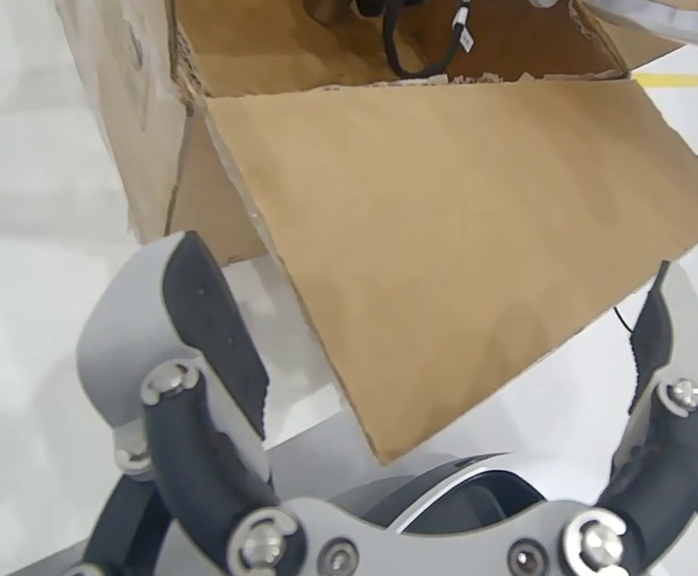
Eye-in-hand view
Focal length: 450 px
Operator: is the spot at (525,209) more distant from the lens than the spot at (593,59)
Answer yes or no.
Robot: no
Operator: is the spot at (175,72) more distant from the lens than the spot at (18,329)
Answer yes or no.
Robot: no
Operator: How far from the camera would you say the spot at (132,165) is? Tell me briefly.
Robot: The camera is 24.4 cm from the spot at (132,165).
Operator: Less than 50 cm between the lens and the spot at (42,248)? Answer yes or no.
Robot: yes
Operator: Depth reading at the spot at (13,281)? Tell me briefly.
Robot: Its depth is about 25.8 cm.
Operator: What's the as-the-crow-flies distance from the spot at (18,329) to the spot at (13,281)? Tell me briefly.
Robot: Approximately 2.5 cm.
